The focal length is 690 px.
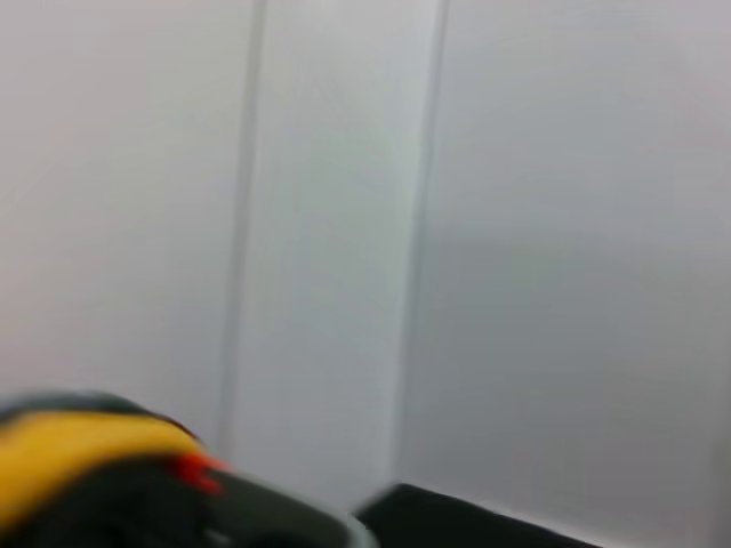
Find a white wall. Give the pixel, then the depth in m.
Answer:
(514, 227), 0.853 m

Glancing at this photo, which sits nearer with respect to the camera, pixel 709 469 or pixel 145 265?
pixel 145 265

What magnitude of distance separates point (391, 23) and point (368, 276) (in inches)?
11.24

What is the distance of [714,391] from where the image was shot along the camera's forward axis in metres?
0.807

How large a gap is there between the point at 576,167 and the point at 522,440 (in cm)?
33.9

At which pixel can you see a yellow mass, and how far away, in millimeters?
(81,450), 387 millimeters

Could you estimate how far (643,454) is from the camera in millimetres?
829

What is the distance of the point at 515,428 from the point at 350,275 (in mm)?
292

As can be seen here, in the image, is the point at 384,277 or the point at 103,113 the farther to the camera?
the point at 384,277

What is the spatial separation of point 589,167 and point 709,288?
0.194m

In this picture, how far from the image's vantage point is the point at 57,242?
0.496 meters

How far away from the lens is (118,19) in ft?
1.670

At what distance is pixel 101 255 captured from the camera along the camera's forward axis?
526mm

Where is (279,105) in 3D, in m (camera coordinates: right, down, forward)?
(-0.074, -0.161, 0.652)

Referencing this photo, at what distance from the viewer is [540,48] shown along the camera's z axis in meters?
0.838

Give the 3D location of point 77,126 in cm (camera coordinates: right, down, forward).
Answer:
(-19.8, -10.7, 49.5)

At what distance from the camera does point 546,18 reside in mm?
835

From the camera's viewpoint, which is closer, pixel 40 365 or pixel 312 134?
pixel 40 365

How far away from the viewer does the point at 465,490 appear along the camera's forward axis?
88.4 centimetres
